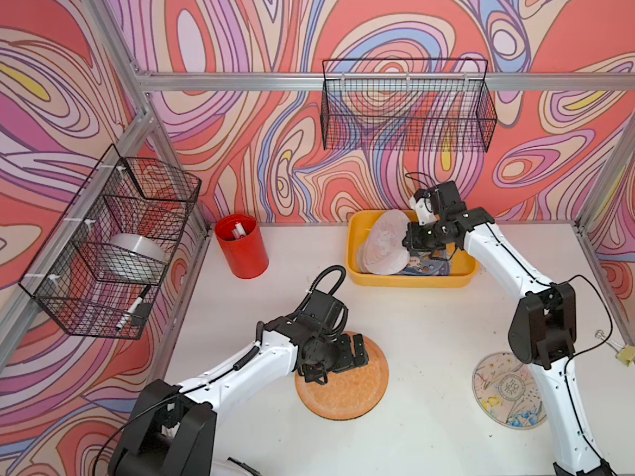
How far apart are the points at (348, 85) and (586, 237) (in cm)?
87.2
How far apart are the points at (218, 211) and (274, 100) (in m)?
0.422
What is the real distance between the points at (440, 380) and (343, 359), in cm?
26.9
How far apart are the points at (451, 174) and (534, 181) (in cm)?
24.7
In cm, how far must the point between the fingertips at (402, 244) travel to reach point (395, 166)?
25.0
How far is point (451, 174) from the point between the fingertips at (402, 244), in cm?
28.6
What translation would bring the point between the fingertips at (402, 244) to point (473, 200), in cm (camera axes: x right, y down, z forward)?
22.8, -14.1, 19.7
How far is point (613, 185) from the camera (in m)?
1.120
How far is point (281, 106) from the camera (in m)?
0.979
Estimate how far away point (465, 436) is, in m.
0.841
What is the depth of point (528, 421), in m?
0.856
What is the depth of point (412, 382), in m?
0.917
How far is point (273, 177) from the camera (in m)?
1.136
